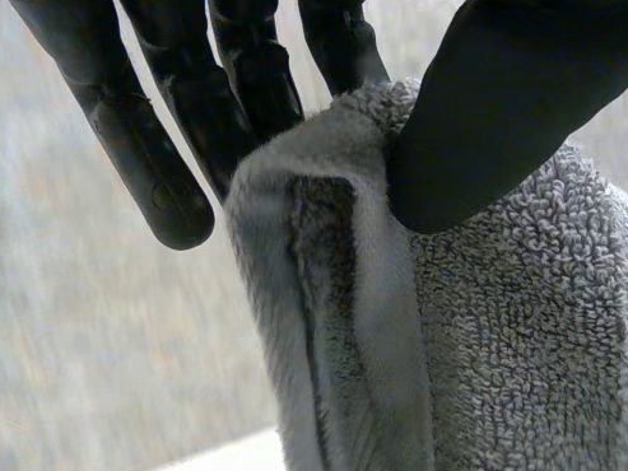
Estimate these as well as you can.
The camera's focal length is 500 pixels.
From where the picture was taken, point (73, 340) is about 645 mm away.
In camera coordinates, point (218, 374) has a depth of 699 mm.
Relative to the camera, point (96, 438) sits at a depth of 660 mm.
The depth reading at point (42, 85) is 618 mm.
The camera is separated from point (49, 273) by 633 mm.
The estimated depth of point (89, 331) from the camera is 650 mm.
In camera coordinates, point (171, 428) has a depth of 686 mm.
